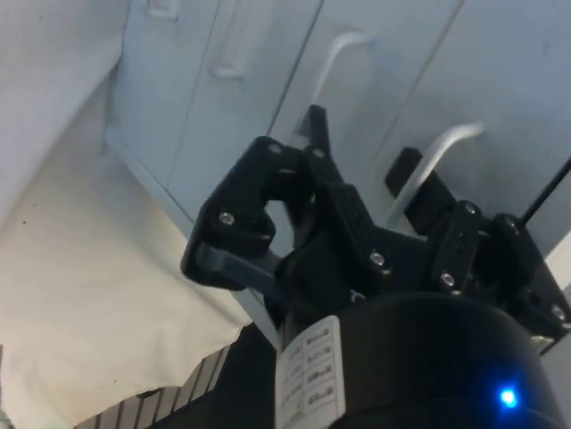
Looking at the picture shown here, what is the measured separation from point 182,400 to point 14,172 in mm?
738

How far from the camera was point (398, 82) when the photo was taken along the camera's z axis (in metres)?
0.264

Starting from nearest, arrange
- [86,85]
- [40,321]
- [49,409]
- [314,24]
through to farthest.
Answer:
[314,24] < [86,85] < [40,321] < [49,409]

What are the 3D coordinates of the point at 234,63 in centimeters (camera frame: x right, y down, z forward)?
(-3.4, -10.3, 34.7)

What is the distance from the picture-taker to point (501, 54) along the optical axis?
0.225m

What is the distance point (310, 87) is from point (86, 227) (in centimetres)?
33.8

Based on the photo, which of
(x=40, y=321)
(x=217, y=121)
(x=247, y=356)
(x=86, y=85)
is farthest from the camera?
(x=247, y=356)

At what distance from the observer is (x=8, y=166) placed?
42.2 centimetres

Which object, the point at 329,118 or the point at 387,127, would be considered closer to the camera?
the point at 387,127

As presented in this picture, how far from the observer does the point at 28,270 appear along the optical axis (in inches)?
21.20

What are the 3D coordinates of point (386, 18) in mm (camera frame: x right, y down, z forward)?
(48, -99, 262)

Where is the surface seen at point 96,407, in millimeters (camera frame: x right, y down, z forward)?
(-289, 279, 832)

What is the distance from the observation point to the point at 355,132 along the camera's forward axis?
0.950ft

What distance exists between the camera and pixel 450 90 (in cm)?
24.5

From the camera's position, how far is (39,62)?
39.9 cm

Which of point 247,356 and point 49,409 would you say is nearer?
point 49,409

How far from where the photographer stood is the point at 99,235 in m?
0.569

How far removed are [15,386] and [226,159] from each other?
0.416 meters

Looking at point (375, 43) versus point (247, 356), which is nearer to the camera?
point (375, 43)

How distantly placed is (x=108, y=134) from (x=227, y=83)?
0.574 feet

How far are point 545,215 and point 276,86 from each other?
17.2 centimetres

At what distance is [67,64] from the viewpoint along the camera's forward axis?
413mm

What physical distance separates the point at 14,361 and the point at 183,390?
46.8 cm
